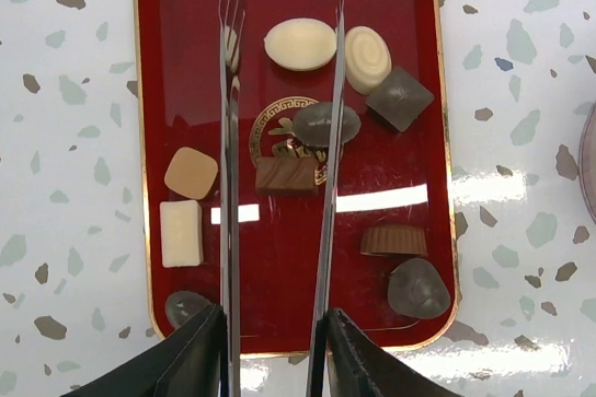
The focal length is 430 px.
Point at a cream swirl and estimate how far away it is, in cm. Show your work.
Position in the image: (369, 63)
Endpoints: (366, 27), (370, 91)
Span in pixels = sqrt((370 - 366)^2 + (91 - 27)^2) = 64 px
Physical span: about 3.6 cm
Distance = focal length * physical span / span in pixels = 430 * 3.6 / 64 = 24.2 cm
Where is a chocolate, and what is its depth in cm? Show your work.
Position in the image: (401, 98)
Endpoints: (382, 118), (417, 79)
Span in pixels = sqrt((417 - 382)^2 + (118 - 79)^2) = 52 px
Physical span: about 2.8 cm
Distance = focal length * physical span / span in pixels = 430 * 2.8 / 52 = 23.2 cm
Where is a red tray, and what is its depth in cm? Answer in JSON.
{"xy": [398, 171], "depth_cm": 24.6}
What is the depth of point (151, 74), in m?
0.244
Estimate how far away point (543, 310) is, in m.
0.243
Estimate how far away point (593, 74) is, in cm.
24.3
